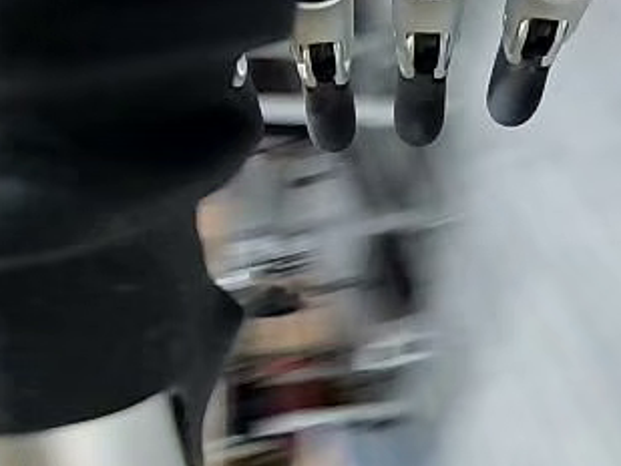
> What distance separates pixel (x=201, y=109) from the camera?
0.058 meters
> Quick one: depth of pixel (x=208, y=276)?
0.078 meters
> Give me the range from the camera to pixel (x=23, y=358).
0.065 meters
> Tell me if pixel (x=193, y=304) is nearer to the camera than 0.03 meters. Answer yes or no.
No
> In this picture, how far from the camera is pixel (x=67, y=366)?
0.067 meters
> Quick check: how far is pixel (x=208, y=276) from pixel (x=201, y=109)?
0.026 meters
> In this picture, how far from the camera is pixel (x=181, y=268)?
0.070 meters
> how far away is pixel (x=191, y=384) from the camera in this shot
0.079 meters
